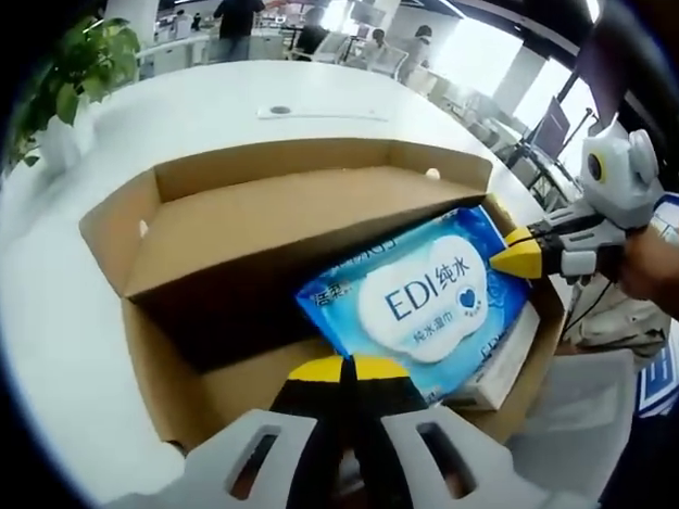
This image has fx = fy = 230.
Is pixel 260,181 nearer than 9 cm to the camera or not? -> no
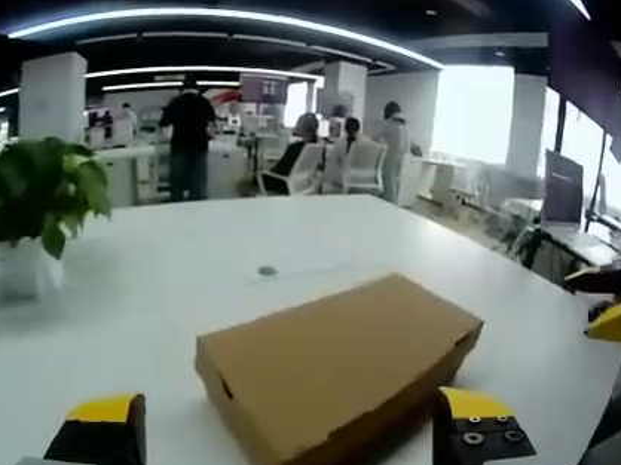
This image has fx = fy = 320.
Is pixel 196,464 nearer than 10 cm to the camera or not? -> no
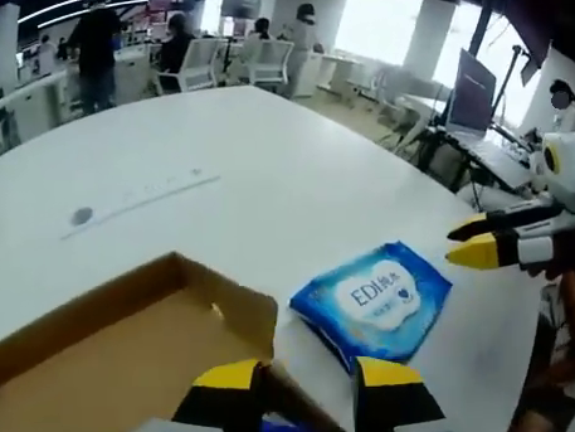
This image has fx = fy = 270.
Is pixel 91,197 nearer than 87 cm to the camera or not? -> yes
